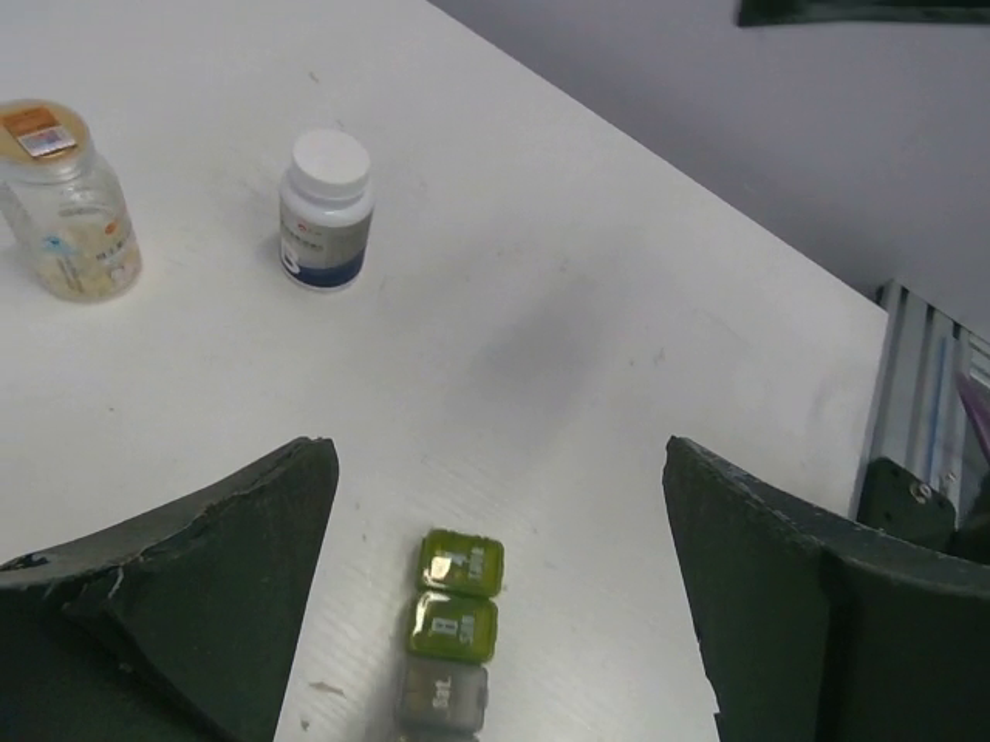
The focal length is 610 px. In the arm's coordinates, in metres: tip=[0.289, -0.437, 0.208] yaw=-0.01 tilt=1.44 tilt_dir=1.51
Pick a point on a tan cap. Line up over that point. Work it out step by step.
Tan cap: pixel (42, 132)
Spot straight below the gripper: (383, 599)
Gap right in the image ≈ -0.178 m
Gap up in the image ≈ 0.157 m
Image right, in the arm's axes = (cos(yaw), sin(yaw)) = (cos(-0.01), sin(-0.01)) = (1.000, -0.010)
Image up, in the arm's axes = (-sin(yaw), cos(yaw)) = (0.010, 1.000)
Move = gap right × image right + gap up × image up = -0.178 × (1.000, -0.010) + 0.157 × (0.010, 1.000) = (-0.176, 0.159) m
Target = tip + move = (0.289, -0.437) + (-0.176, 0.159) = (0.113, -0.278) m
Distance to move = √((-0.176)² + 0.159²) = 0.237 m
Lined up already (within 0.02 m)? 0.237 ≥ 0.02, so no
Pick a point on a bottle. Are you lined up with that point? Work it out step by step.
Bottle: pixel (64, 207)
Spot straight below the gripper: (383, 599)
Gap right in the image ≈ -0.170 m
Gap up in the image ≈ 0.141 m
Image right, in the arm's axes = (cos(yaw), sin(yaw)) = (cos(-0.01), sin(-0.01)) = (1.000, -0.010)
Image up, in the arm's axes = (-sin(yaw), cos(yaw)) = (0.010, 1.000)
Move = gap right × image right + gap up × image up = -0.170 × (1.000, -0.010) + 0.141 × (0.010, 1.000) = (-0.169, 0.143) m
Target = tip + move = (0.289, -0.437) + (-0.169, 0.143) = (0.120, -0.294) m
Distance to move = √((-0.169)² + 0.143²) = 0.221 m
Lined up (within 0.02 m)? 0.221 ≥ 0.02, so no
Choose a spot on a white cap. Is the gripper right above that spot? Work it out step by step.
White cap: pixel (331, 163)
Spot straight below the gripper: (383, 599)
Gap right in the image ≈ -0.061 m
Gap up in the image ≈ 0.189 m
Image right, in the arm's axes = (cos(yaw), sin(yaw)) = (cos(-0.01), sin(-0.01)) = (1.000, -0.010)
Image up, in the arm's axes = (-sin(yaw), cos(yaw)) = (0.010, 1.000)
Move = gap right × image right + gap up × image up = -0.061 × (1.000, -0.010) + 0.189 × (0.010, 1.000) = (-0.059, 0.190) m
Target = tip + move = (0.289, -0.437) + (-0.059, 0.190) = (0.230, -0.247) m
Distance to move = √((-0.059)² + 0.190²) = 0.199 m
Lined up (within 0.02 m)? 0.199 ≥ 0.02, so no
